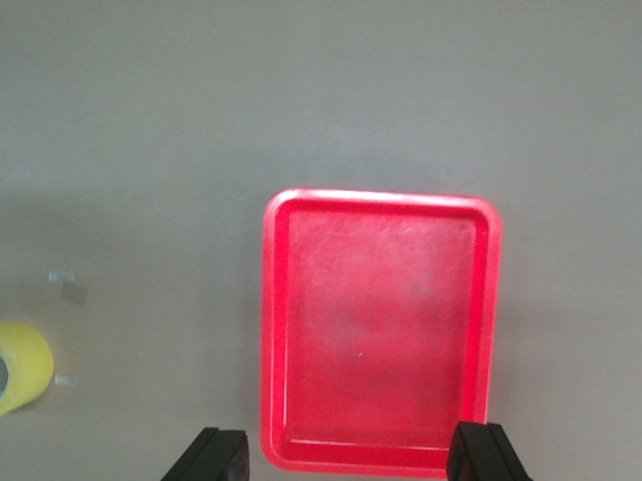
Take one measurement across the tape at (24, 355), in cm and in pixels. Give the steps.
True size ≈ 9.4 cm
Opposite edges: (25, 324), (25, 402)
Size in pixels = 402 - 324 = 78 px
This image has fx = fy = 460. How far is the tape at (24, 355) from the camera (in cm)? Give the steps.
Distance = focal length * true size / size in pixels = 460 * 9.4 / 78 = 55.4 cm
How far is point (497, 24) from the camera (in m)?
0.509
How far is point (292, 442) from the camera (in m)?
0.567
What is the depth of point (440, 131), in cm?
52.5
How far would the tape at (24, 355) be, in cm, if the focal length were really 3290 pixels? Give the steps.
Distance = focal length * true size / size in pixels = 3290 * 9.4 / 78 = 396.5 cm
